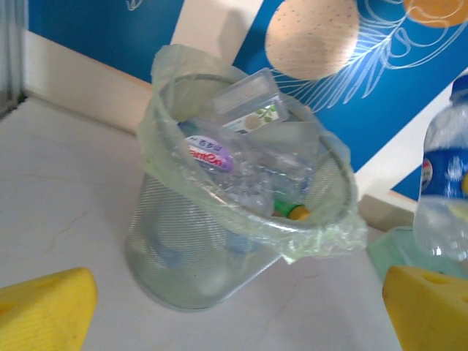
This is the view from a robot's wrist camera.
- the bottle at pixel (441,217) lateral displacement relative to the gripper (cm; count right as positive): +16.2
- sideways and up-down gripper shift to the blue cap (cm; positive means right and up): (+18.9, +3.1)
- the bottle at pixel (441,217) ahead of fingertips along the tool axis (cm): 12.2
